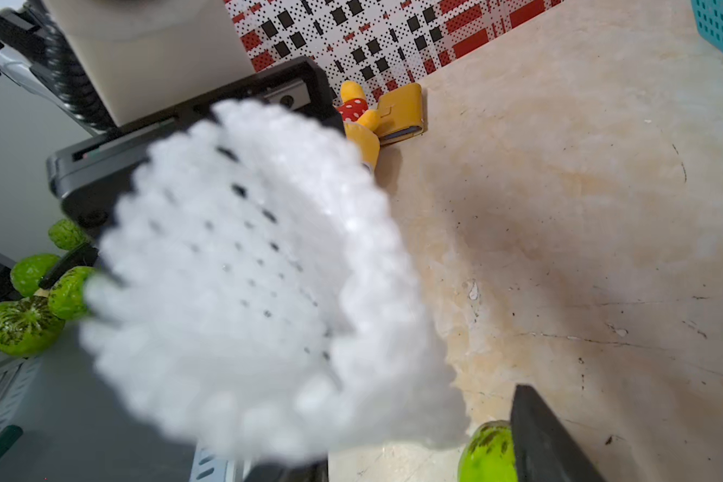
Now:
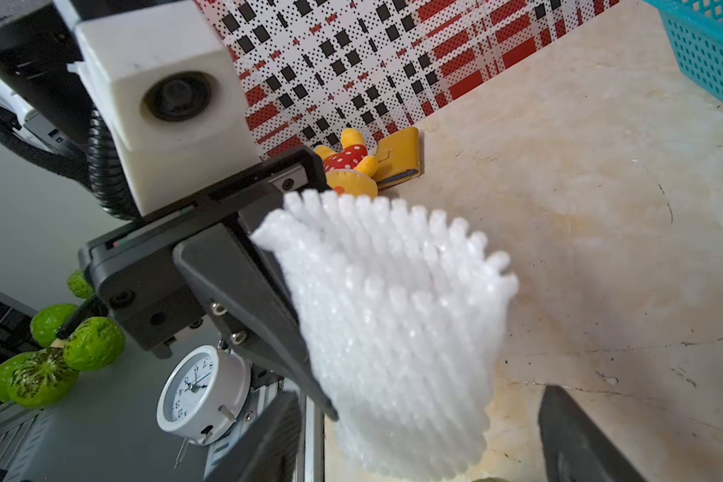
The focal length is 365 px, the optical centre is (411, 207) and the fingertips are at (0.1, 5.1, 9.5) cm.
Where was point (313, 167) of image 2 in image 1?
[317, 87]
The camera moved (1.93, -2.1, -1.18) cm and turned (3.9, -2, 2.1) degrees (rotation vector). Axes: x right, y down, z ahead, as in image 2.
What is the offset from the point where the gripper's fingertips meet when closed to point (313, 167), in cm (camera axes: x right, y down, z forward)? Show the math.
In image 1: (317, 87)
Lens distortion: small, but non-square pixels can throw off triangulation
Depth by eye ~ 18.6 cm
Right of the camera = (x - centre x) * depth / focal length = (313 - 411) * 18.6 / 365 = -5.0 cm
Down from the camera = (y - centre y) * depth / focal length = (167 - 207) * 18.6 / 365 = -2.0 cm
Offset = (right, down, depth) - fingertips = (-5.0, -2.0, 18.6) - (0.1, 5.1, 9.5) = (-5.1, -7.1, 9.1) cm
Between the fingers? no
